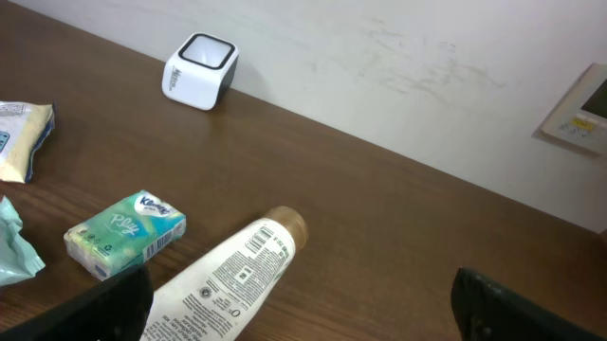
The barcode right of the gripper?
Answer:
nope
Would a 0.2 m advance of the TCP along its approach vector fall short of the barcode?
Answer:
nope
